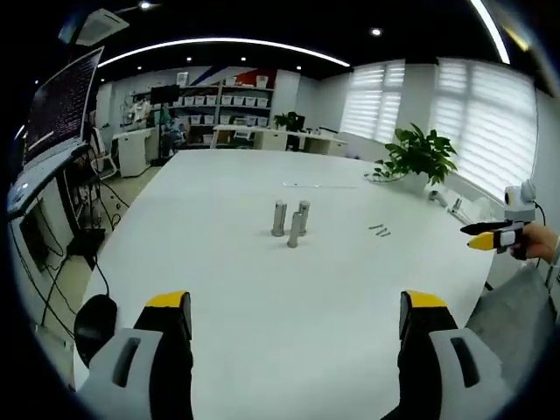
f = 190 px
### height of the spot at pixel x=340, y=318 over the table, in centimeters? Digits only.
0.0

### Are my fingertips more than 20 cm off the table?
Nope

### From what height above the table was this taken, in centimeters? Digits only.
19.1

